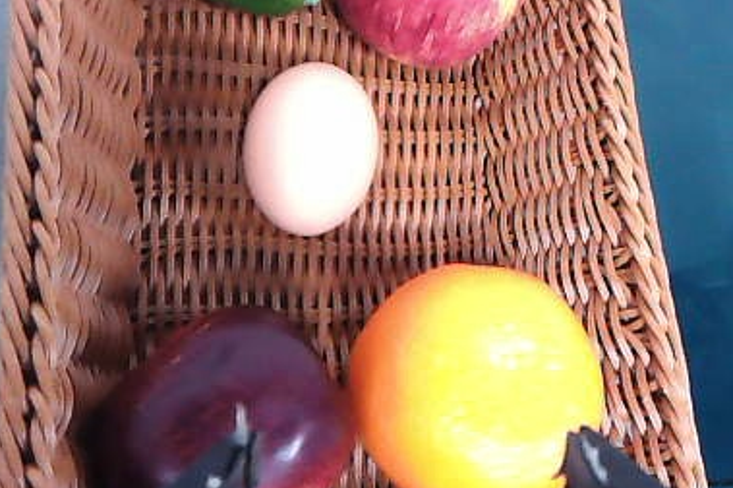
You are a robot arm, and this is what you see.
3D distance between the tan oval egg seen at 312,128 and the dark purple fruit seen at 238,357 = 8.2 cm.
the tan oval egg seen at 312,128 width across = 4.2 cm.
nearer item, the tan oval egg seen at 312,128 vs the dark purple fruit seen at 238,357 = The dark purple fruit.
